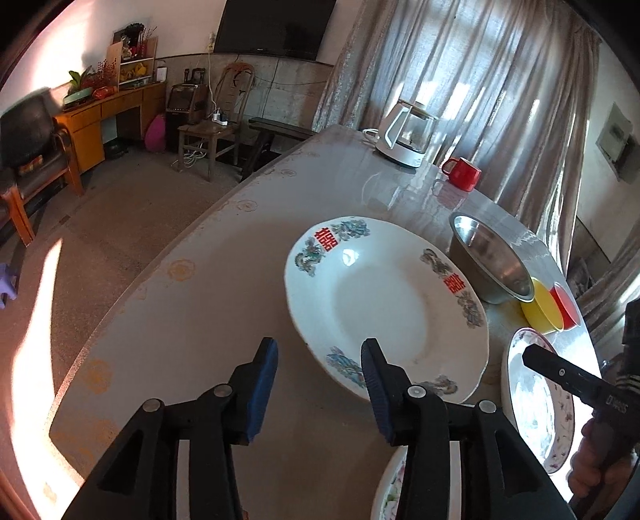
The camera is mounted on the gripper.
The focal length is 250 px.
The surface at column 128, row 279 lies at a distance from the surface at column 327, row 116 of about 1.720m.
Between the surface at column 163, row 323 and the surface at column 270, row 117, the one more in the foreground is the surface at column 163, row 323.
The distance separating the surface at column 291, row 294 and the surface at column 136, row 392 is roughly 0.133m.
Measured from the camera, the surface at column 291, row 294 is 0.162m away.
